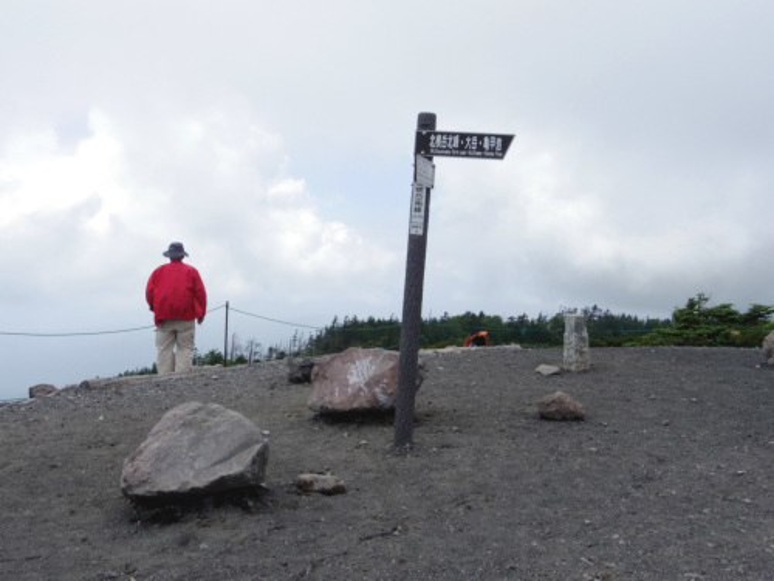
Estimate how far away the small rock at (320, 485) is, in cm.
544.1
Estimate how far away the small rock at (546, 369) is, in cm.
969.5
